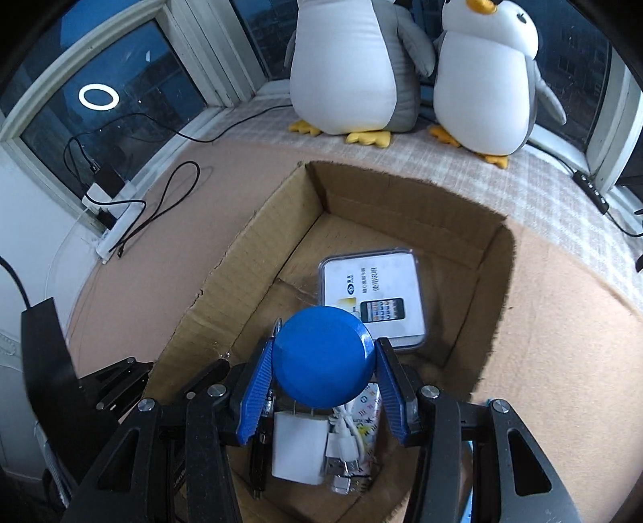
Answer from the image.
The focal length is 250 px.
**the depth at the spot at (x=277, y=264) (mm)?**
212

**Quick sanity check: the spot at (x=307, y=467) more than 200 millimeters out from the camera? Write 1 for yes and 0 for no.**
0

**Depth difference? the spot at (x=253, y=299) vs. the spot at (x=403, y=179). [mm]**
51

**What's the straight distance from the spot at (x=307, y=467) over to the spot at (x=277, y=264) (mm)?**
160

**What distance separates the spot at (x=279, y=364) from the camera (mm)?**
112

